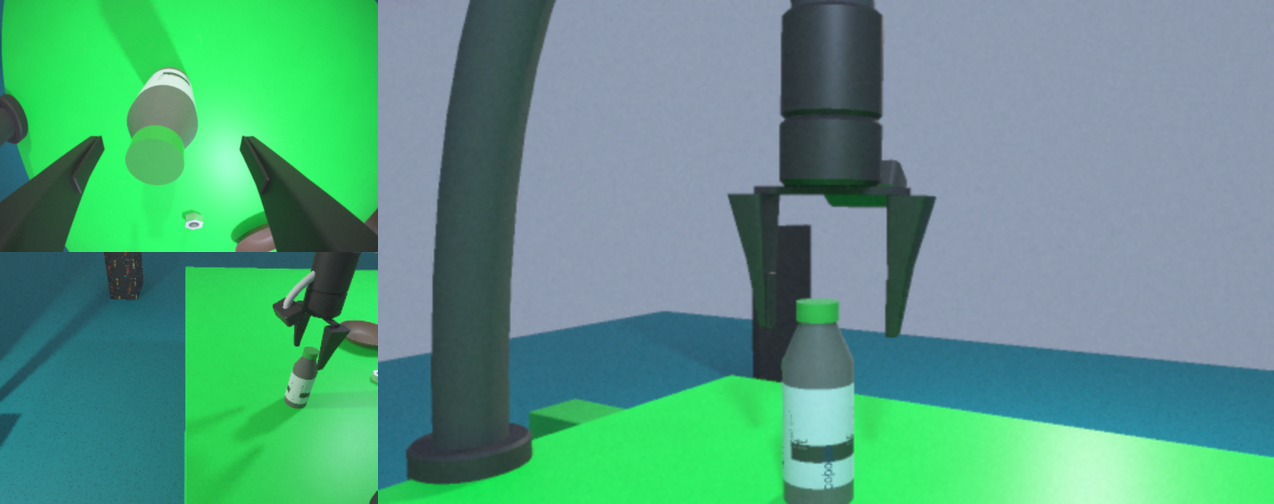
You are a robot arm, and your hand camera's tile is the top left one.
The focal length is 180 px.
What vertical correction in the tool frame aligns the tool tip with the nut? Answer in metres. Digits only. Count up as positive.
-0.233
left or right of the gripper, the nut?
right
The nut: still ahead of the fingertips after they advance 0.2 meters in the direction they face?
no
